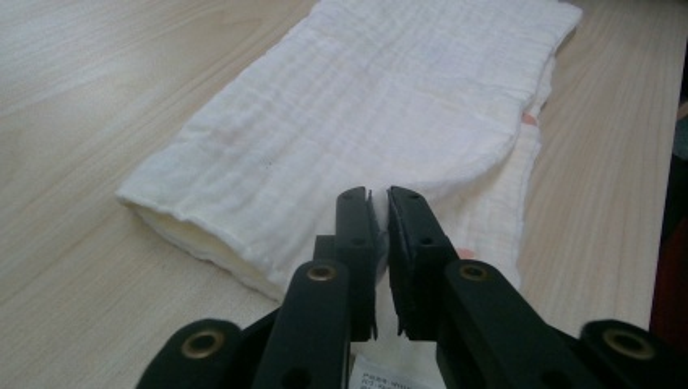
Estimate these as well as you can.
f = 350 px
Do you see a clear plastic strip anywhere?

nope

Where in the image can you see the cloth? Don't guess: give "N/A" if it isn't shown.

x=349, y=106

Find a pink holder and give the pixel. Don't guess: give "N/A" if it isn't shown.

N/A

